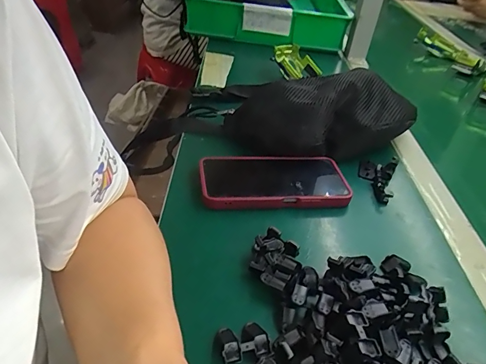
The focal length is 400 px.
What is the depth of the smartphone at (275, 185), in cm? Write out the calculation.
Edge pixels: (199, 182), (346, 182)
Physical span across the line of sight ≈ 16.9 cm
Span in the image = 346 - 199 = 147 px
Distance from the camera = focal length × physical span / span in the image = 400 × 16.9 / 147 = 46.0 cm
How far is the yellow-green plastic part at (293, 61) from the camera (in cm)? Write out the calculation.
Edge pixels: (274, 47), (322, 74)
Physical span across the line of sight ≈ 9.9 cm
Span in the image = √((322 - 274)² + (74 - 47)²) = 55 px
Distance from the camera = focal length × physical span / span in the image = 400 × 9.9 / 55 = 72.0 cm
